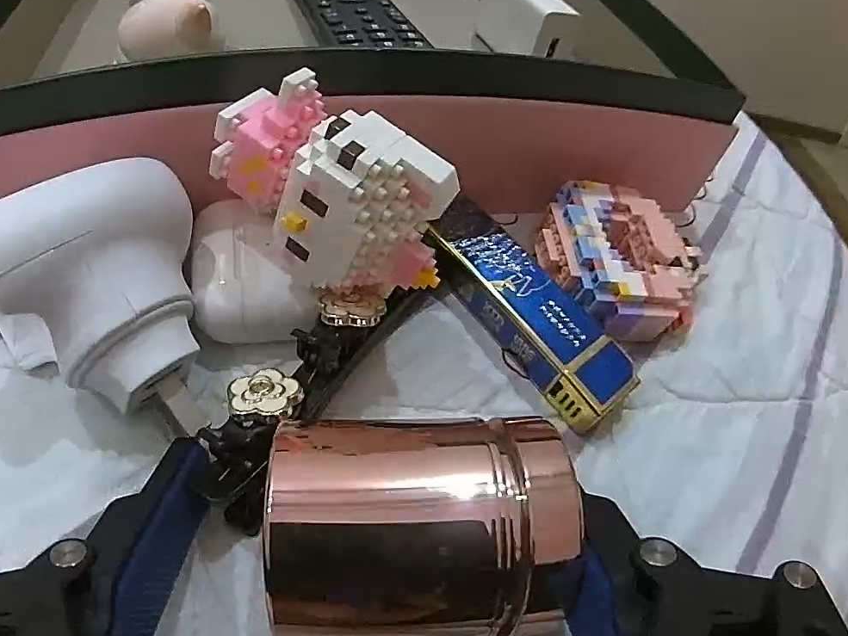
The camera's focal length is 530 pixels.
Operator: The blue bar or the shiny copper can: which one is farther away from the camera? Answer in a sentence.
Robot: The blue bar is the farther one.
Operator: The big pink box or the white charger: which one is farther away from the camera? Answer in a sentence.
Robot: The white charger is the farther one.
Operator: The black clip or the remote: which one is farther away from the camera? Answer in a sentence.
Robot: The remote is the farther one.
